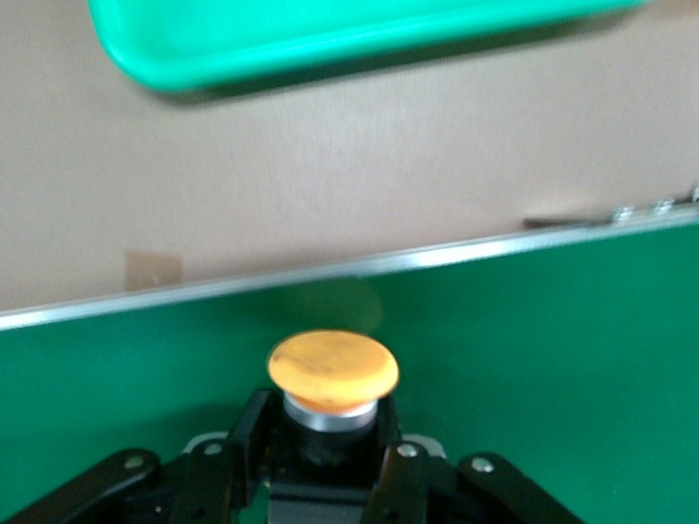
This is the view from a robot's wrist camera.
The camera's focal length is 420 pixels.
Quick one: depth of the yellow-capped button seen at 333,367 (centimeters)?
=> About 12.5 cm
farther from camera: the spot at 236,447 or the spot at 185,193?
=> The spot at 185,193
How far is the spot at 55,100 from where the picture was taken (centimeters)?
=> About 20.3 cm
